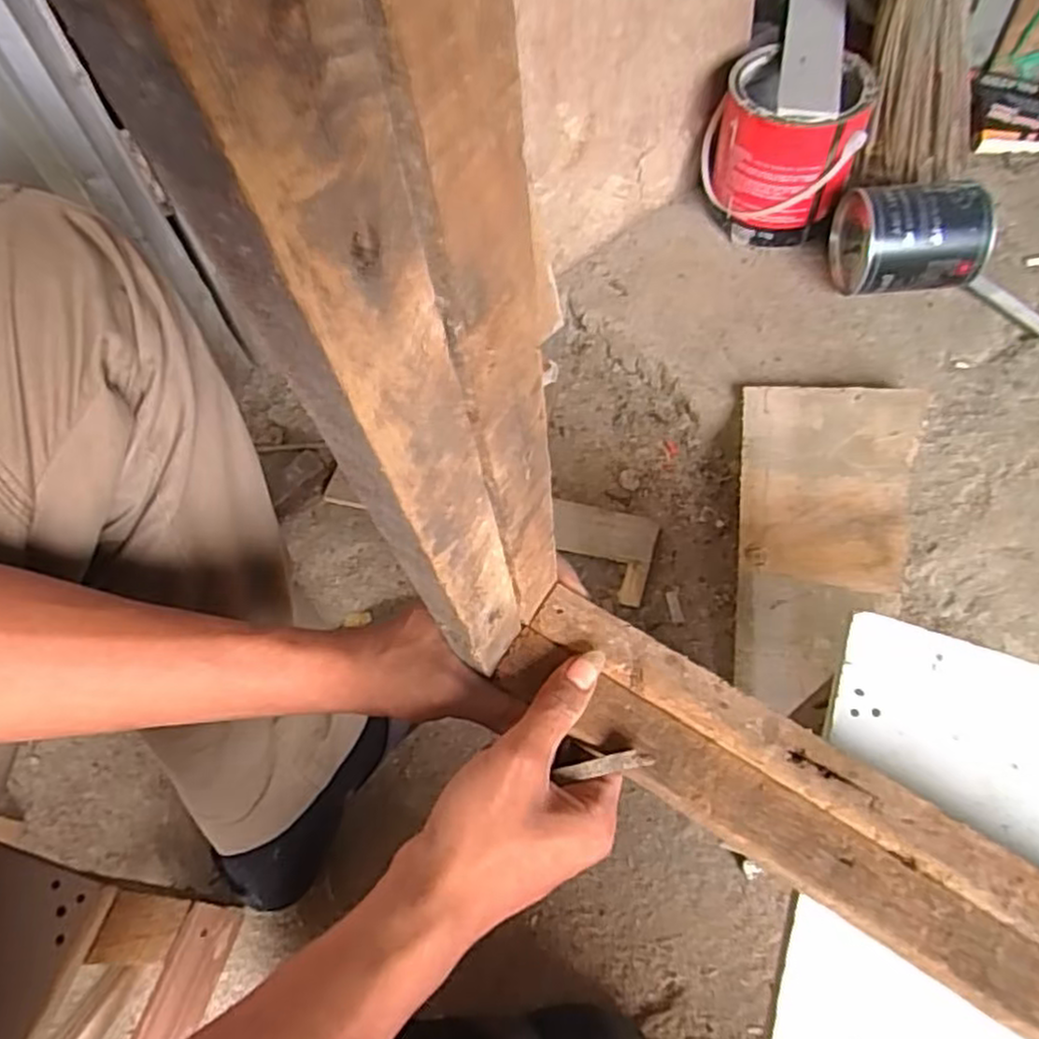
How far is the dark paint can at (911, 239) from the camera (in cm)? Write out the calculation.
Edges: (827, 244), (995, 231)
True size ≈ 18.3 cm
Apparent size = √((995 - 827)² + (244 - 231)²) = 169 px
Focal length ≈ 730 px
Depth = focal length · true size / apparent size = 730 · 18.3 / 169 = 79.0 cm
